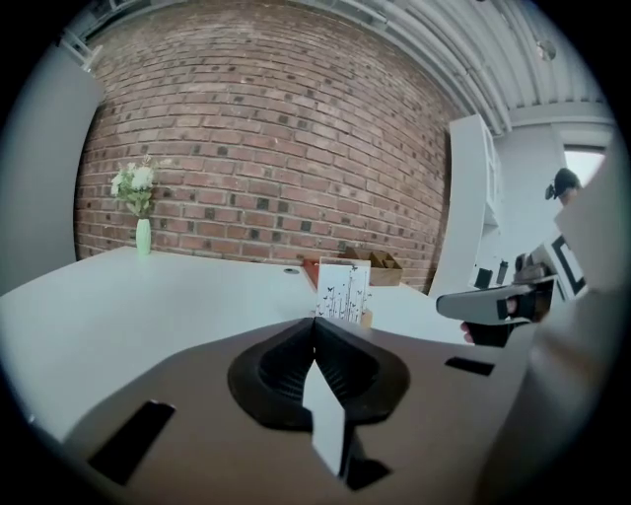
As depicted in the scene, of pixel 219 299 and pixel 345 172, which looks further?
pixel 345 172

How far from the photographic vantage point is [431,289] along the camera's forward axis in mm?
878

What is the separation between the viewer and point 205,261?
0.457 m

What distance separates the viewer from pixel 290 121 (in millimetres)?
480

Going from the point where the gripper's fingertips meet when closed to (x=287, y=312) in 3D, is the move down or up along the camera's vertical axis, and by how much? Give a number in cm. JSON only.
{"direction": "down", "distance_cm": 8.0}

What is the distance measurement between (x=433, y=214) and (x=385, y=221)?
463 mm

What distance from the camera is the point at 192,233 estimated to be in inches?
18.31

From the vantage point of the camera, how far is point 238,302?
0.292 metres

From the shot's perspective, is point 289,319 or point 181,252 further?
point 181,252

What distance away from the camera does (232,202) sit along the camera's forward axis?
1.608 feet

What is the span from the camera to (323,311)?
0.208 metres

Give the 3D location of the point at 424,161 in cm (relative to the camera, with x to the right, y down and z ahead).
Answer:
(69.7, -54.8, 72.5)

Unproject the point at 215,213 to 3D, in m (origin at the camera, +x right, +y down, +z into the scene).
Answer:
(-0.355, -0.128, 0.479)

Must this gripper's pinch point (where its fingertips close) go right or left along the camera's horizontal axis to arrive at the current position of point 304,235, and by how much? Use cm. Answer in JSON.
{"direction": "left", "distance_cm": 4.4}

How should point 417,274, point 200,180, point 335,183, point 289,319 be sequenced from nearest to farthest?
point 289,319
point 200,180
point 335,183
point 417,274

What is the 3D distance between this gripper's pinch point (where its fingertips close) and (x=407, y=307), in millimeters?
401

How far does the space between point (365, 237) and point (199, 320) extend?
682 mm

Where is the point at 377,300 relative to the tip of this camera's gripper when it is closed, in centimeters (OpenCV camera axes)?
(18.1, 9.9, 29.6)

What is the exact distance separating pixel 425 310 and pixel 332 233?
446mm

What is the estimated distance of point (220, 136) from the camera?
1.375 feet

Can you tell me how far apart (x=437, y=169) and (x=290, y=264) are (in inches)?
45.06

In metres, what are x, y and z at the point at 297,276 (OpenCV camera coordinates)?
(-0.054, 0.096, 0.500)

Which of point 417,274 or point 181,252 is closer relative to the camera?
point 181,252

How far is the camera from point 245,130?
441 mm

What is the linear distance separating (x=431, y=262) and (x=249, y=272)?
3.845 feet

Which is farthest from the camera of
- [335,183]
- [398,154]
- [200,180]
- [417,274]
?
[417,274]

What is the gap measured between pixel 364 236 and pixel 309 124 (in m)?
0.547
